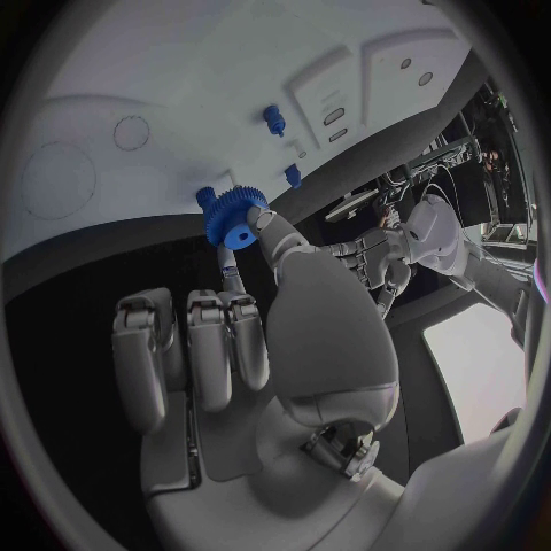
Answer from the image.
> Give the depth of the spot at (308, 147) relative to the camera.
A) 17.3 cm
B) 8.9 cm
A
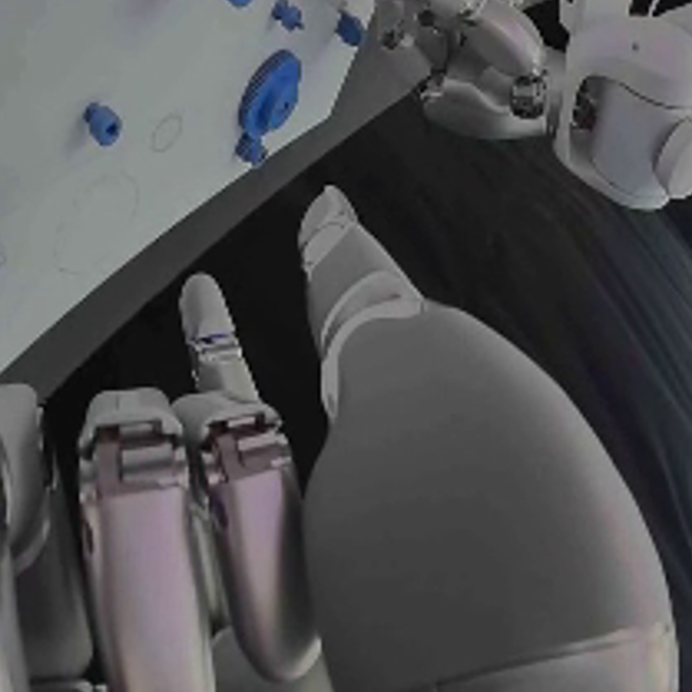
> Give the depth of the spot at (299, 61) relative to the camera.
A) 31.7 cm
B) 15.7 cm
A
